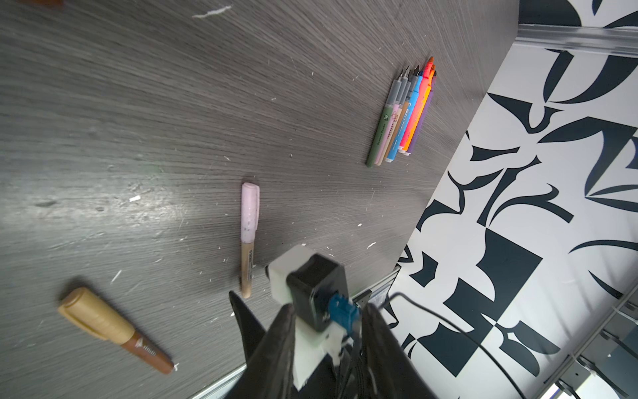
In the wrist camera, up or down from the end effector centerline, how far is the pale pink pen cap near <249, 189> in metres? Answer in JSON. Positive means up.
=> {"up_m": 0.003}
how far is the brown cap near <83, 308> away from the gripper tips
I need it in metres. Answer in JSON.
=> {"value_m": 0.156}
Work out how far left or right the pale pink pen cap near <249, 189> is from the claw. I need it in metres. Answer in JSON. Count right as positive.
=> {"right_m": -0.066}
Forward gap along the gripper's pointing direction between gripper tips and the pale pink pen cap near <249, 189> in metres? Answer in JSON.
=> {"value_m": 0.112}
